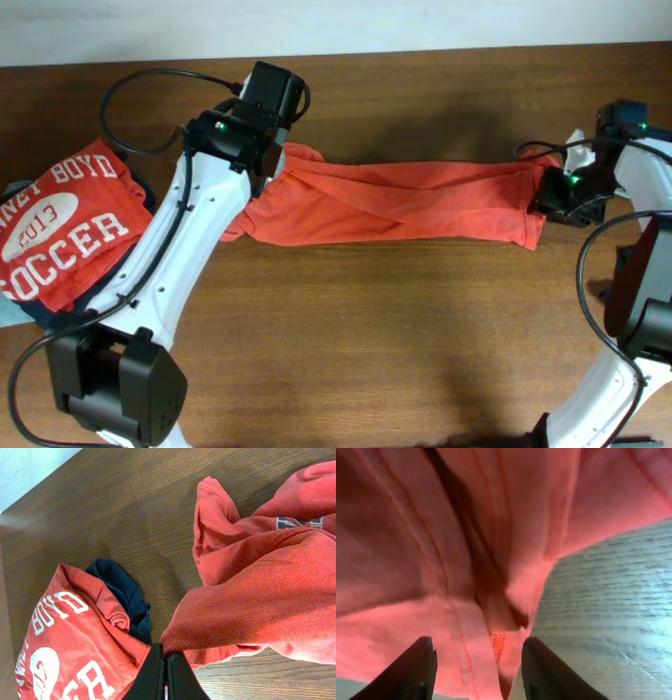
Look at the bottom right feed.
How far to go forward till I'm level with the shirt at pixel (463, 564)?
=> 3.6 centimetres
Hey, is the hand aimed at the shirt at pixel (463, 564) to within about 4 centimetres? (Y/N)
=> Y
